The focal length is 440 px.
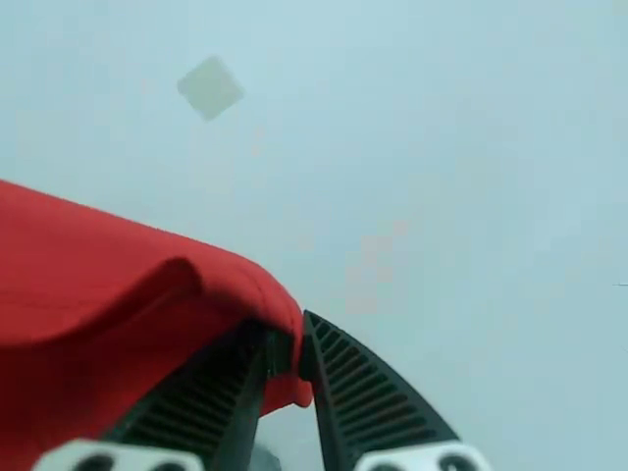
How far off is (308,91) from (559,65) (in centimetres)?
30.4

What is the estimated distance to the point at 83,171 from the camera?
1.898ft

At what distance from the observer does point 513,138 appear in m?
0.54

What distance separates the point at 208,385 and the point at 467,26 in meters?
0.57

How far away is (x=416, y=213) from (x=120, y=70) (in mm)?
404

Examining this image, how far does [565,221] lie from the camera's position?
539 millimetres

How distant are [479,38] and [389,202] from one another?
0.23 metres

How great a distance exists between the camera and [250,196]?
23.15 inches

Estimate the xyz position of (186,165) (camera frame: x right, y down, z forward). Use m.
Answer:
(-0.185, -0.096, 0.600)

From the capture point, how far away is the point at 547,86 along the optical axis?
1.751 feet

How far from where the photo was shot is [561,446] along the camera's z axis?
55.5cm

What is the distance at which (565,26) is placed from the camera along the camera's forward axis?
0.53 meters

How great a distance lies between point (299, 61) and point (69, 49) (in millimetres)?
270

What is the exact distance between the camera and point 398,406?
9.2 centimetres

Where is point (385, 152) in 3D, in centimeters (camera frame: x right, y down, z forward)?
(7.8, -10.6, 56.1)

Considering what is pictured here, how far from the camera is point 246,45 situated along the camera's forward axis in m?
0.56

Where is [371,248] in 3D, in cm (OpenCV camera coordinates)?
(6.2, 1.6, 56.8)

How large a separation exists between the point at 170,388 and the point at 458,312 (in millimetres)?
512
